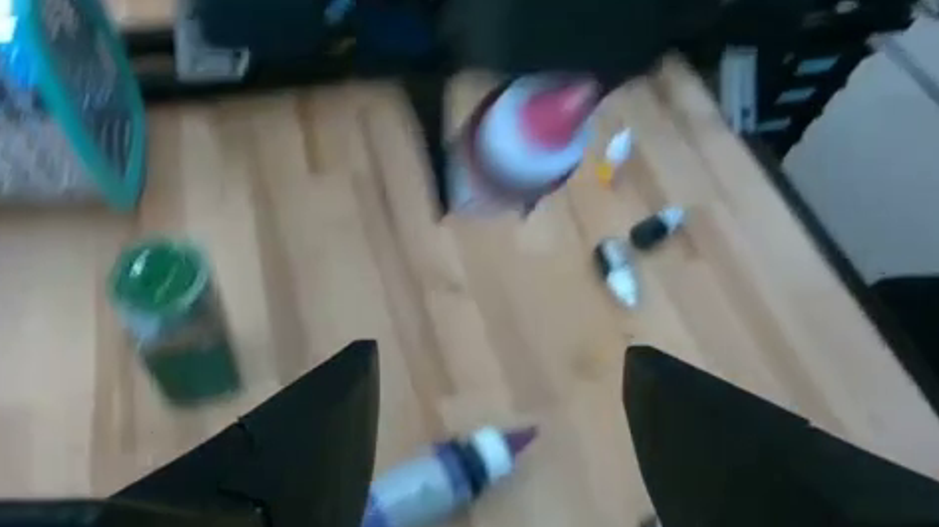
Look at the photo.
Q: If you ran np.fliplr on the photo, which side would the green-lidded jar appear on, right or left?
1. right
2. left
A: 1
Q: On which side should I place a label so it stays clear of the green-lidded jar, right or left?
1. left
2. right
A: 2
